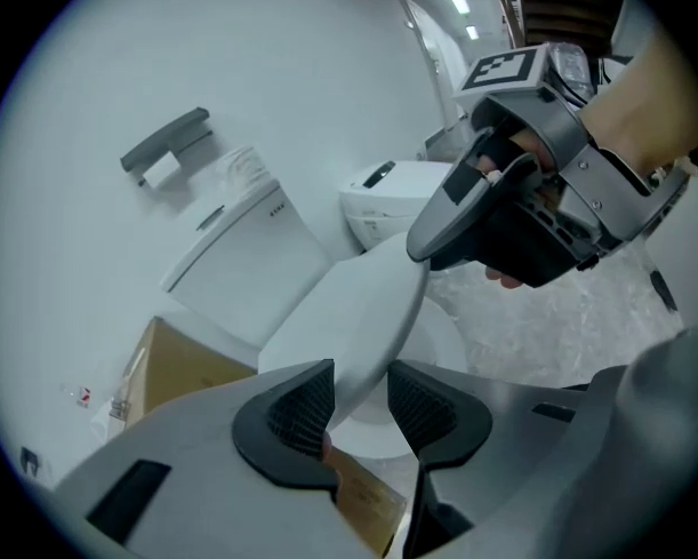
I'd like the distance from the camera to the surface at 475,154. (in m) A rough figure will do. 0.07 metres
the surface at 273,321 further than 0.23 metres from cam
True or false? true
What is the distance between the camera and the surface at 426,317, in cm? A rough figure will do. 32 centimetres
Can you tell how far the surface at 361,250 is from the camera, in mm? 1089 millimetres
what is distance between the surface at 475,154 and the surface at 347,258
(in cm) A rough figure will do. 95 centimetres
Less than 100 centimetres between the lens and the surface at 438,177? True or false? true
